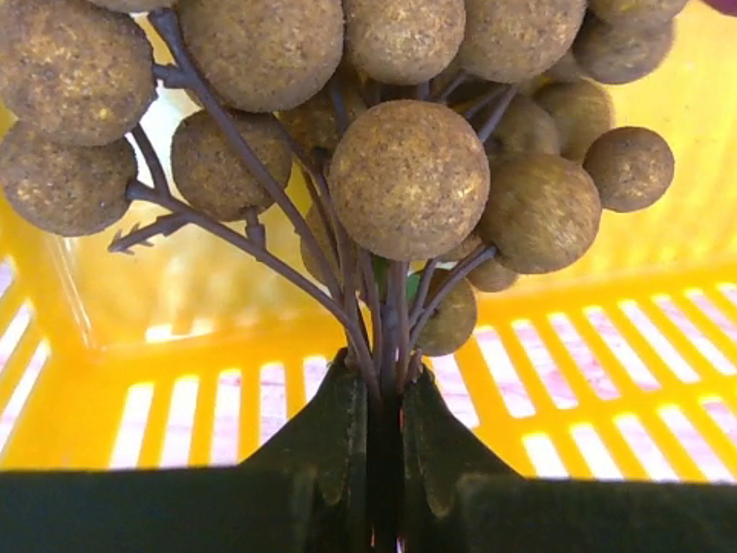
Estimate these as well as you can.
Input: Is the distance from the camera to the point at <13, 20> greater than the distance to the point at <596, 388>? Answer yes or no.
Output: No
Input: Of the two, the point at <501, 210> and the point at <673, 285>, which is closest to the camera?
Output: The point at <501, 210>, it seems.
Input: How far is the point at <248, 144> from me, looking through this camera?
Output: Close to 110 millimetres.
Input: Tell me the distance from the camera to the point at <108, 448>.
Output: I'd say 176 millimetres.
